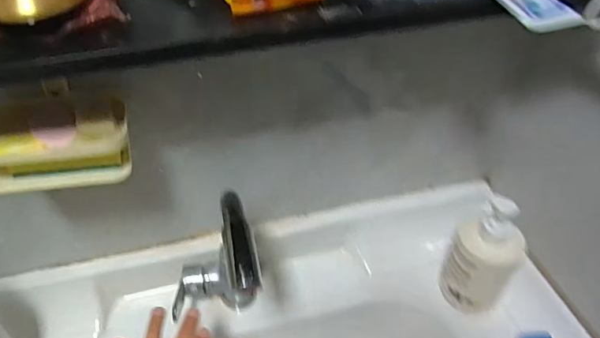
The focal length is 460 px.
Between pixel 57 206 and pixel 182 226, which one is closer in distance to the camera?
pixel 57 206

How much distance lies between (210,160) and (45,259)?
10.70 inches

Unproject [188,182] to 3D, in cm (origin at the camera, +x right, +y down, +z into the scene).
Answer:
(-14.9, 1.7, 60.2)

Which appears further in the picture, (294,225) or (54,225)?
(294,225)

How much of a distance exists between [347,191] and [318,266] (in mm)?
123

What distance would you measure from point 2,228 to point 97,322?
7.23 inches

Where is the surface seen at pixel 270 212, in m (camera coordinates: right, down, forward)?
(-0.044, 0.061, 0.671)

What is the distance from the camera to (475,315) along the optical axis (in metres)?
0.678

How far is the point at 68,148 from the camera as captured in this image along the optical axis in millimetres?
393

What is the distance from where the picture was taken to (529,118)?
633 mm

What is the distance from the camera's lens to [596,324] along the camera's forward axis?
1.992ft

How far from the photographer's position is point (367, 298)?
28.05 inches

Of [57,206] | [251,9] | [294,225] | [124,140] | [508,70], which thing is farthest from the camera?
[294,225]

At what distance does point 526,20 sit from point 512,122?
0.332 m

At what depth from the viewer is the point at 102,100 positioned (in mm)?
428

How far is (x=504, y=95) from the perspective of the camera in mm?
650

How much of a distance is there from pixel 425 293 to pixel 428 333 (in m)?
0.054

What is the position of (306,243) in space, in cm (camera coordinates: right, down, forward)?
(0.7, 11.0, 70.8)

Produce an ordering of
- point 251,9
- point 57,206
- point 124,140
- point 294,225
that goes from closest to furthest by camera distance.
point 251,9 < point 124,140 < point 57,206 < point 294,225

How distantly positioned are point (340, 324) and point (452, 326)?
15.3cm

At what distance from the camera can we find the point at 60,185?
0.421 meters

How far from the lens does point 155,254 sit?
66.2 cm

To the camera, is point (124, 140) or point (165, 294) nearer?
point (124, 140)
